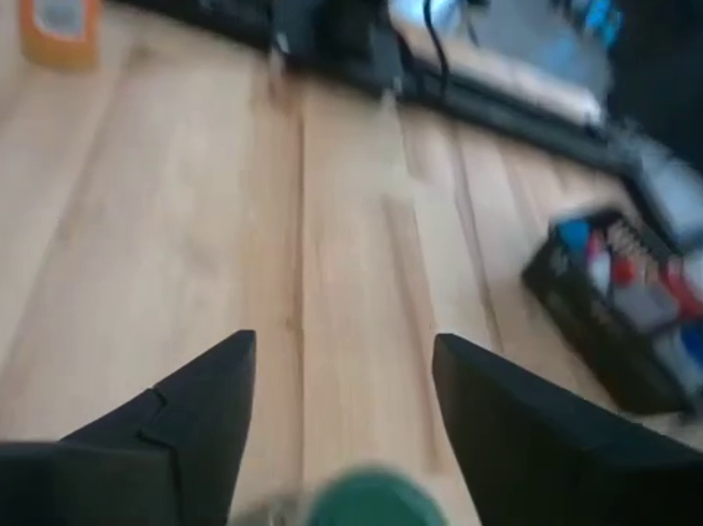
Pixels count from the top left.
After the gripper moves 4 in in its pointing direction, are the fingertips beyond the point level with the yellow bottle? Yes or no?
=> No
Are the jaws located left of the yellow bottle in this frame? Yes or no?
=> No
